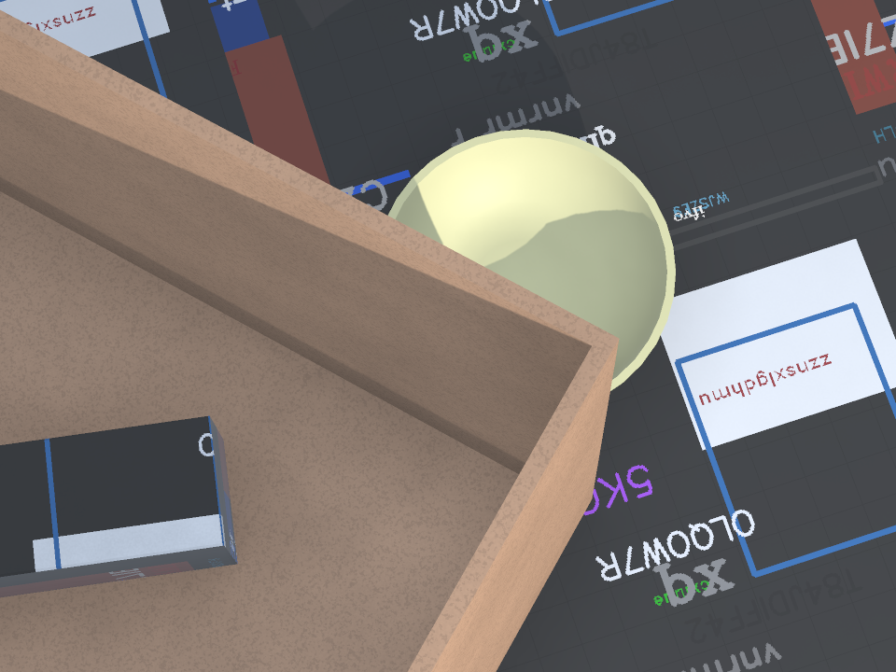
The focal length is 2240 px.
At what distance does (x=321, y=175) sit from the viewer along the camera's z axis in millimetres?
840

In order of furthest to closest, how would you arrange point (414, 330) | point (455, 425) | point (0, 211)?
point (0, 211)
point (455, 425)
point (414, 330)

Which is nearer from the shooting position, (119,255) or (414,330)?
(414,330)

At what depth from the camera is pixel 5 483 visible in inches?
30.25

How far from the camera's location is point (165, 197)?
700 mm

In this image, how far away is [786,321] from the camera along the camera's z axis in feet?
2.689

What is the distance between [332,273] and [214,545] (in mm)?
133

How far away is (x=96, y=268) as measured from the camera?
2.722 ft

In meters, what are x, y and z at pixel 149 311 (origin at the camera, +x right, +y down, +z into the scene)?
(-0.110, -0.009, 0.825)

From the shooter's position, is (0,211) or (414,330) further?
(0,211)

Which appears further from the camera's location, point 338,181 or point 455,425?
point 338,181

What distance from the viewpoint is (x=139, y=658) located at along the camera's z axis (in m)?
0.791

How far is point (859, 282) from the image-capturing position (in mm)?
823

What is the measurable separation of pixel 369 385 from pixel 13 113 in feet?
0.558

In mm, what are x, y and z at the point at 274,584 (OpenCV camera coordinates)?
(-62, 88, 796)

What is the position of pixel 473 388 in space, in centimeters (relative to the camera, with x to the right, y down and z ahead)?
(0.8, 1.7, 71.5)

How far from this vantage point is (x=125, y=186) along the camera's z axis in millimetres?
716

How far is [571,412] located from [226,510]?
23.0cm

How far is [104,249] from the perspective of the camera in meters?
0.831

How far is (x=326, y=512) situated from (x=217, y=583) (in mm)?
46

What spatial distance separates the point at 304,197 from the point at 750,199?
0.270 metres

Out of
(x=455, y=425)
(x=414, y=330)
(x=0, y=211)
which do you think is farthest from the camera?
(x=0, y=211)

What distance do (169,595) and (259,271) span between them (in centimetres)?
14.0
